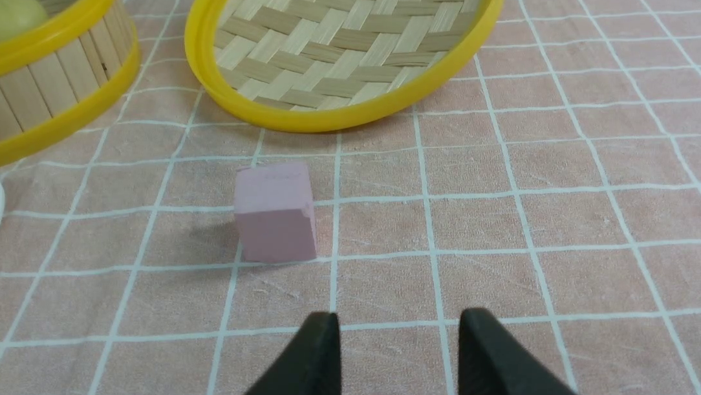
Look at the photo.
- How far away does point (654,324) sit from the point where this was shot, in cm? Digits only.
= 25.0
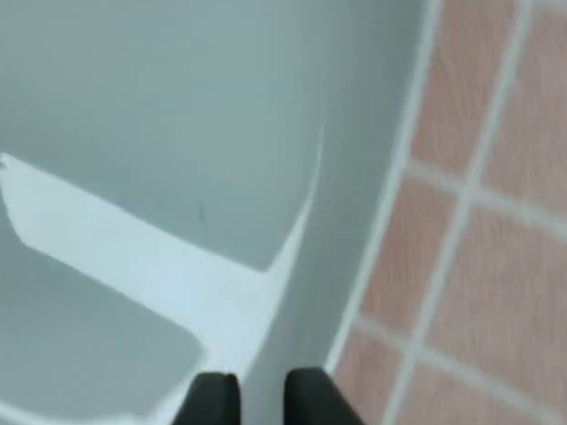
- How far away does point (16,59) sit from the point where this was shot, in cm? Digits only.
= 21.7
